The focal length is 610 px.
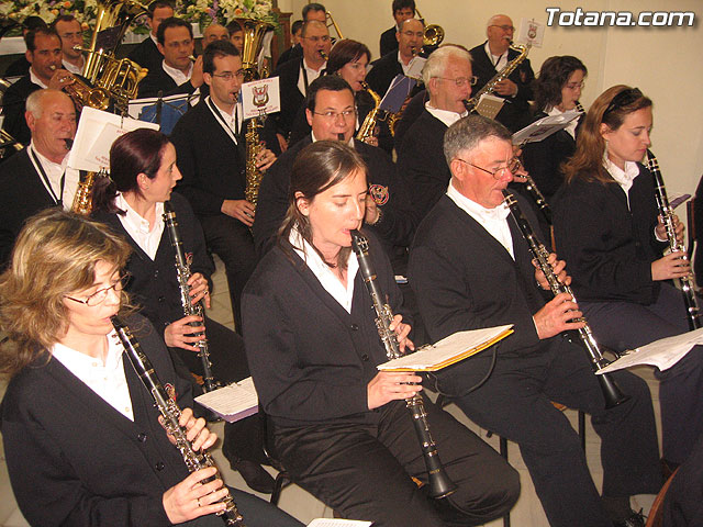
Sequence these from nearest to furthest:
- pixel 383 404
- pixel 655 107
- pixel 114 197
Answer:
pixel 383 404
pixel 114 197
pixel 655 107

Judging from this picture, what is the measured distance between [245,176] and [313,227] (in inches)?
88.5

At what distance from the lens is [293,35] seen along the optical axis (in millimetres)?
8914

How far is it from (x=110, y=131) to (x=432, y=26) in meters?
5.29

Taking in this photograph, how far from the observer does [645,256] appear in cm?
334

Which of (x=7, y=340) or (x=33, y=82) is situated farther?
(x=33, y=82)

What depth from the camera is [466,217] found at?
2.66 metres

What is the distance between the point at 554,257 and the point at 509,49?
4.83 m

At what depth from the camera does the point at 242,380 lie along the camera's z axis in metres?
2.80

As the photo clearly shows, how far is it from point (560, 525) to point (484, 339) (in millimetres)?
1039

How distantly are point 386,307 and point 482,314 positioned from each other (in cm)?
58

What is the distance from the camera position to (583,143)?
3375 mm

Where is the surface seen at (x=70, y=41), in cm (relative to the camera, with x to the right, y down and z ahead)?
(-285, -226, 618)

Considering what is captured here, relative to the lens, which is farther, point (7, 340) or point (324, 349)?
point (324, 349)

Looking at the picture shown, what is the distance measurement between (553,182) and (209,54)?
271cm

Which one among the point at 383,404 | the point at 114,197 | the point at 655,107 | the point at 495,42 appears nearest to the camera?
the point at 383,404

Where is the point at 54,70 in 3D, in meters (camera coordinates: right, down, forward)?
(-2.72, -1.76, 5.55)

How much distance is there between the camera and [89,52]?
4625mm

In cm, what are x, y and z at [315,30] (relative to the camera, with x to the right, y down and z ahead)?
(-36, -236, 614)

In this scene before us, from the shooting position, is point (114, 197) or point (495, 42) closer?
point (114, 197)

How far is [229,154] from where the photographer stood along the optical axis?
4.37 meters

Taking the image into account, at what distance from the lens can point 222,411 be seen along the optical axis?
233 cm

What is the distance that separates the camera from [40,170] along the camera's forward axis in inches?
146
